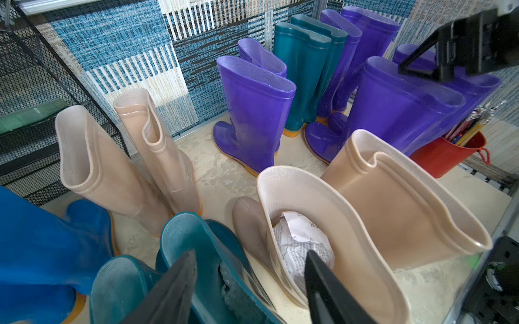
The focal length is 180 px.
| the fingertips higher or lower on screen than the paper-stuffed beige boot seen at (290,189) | lower |
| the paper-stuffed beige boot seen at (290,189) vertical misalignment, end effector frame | 44 millimeters down |
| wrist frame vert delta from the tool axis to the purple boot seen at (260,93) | 38 millimeters up |
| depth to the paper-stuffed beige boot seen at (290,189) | 220 millimeters |
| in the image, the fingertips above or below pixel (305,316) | above |
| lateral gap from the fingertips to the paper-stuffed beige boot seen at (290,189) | 49 millimeters to the right |
